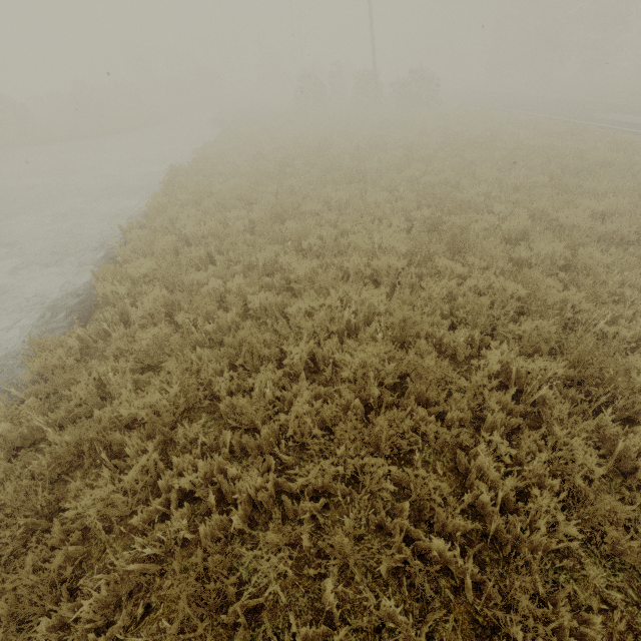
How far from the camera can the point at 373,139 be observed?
13953mm

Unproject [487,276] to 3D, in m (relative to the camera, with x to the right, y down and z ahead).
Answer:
(2.97, -0.77, 5.70)

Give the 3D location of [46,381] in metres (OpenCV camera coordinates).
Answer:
(-4.00, 0.88, 4.68)

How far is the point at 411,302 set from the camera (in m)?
5.42

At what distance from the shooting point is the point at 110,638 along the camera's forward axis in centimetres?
247

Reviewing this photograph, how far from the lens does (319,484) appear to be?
293cm

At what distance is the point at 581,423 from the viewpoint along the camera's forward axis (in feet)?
10.4

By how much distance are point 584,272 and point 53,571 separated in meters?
7.65

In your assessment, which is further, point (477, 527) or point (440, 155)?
point (440, 155)

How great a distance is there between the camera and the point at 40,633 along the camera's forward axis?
2.41m

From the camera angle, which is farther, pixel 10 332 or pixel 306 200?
pixel 306 200

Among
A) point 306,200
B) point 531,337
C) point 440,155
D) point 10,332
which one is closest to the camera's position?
point 531,337

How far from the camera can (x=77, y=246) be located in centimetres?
862

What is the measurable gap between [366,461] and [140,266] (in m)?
6.01

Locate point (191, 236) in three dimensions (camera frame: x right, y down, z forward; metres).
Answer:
(-3.13, -2.04, 7.80)

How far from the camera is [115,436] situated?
356 centimetres

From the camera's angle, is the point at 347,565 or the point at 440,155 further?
the point at 440,155

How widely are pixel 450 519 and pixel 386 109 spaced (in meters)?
27.1

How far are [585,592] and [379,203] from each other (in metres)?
8.39

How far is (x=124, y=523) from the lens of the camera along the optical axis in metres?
3.13

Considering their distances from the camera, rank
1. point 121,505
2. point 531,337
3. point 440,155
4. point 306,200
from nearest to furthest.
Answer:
1. point 121,505
2. point 531,337
3. point 306,200
4. point 440,155

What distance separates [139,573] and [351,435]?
2.20 metres
